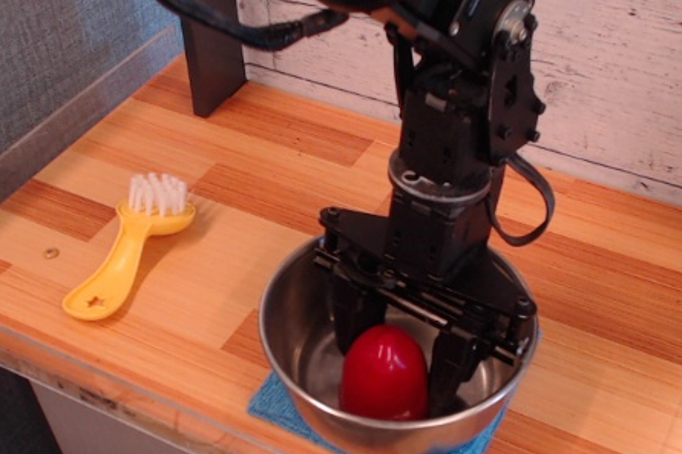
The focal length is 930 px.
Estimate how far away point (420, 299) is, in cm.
39.5
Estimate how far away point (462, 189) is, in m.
0.349
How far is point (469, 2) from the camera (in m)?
0.284
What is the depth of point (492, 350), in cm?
38.5
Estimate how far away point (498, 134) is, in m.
0.337
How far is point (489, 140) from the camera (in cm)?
33.4
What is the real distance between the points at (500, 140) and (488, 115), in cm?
1.8
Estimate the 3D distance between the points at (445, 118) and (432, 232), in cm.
4.9
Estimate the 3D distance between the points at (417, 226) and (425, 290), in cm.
4.2
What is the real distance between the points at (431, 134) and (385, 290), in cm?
8.8
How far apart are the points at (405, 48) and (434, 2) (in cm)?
5.8
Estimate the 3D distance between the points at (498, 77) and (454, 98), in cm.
2.3
